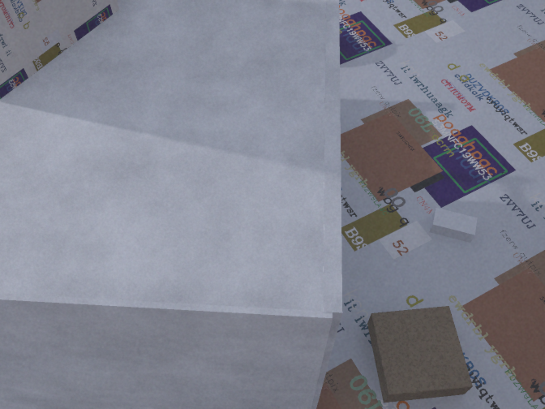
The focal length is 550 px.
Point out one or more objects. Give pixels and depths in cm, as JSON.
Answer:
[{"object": "box", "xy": [418, 354], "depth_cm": 63.2}]

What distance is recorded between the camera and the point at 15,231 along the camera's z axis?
1.152 feet

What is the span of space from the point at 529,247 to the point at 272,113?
0.50 meters

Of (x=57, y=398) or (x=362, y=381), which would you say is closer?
(x=57, y=398)

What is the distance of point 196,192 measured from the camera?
1.206ft

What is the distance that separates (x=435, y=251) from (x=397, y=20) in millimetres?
470

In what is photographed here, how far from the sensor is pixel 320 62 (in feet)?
1.43

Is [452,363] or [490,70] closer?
[452,363]

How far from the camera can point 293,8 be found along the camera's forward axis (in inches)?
18.53

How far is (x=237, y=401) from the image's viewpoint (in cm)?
49.6

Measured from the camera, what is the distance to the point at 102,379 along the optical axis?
1.514 ft

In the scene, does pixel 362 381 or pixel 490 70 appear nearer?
pixel 362 381

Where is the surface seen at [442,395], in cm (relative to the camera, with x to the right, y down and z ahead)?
(19.4, 21.8, 63.5)

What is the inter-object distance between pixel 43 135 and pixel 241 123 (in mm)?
141

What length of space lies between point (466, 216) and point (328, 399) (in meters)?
0.31

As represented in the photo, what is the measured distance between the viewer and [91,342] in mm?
383

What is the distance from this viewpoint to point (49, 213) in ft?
1.18

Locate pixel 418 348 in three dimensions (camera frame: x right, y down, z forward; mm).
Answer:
(167, 165, 636)
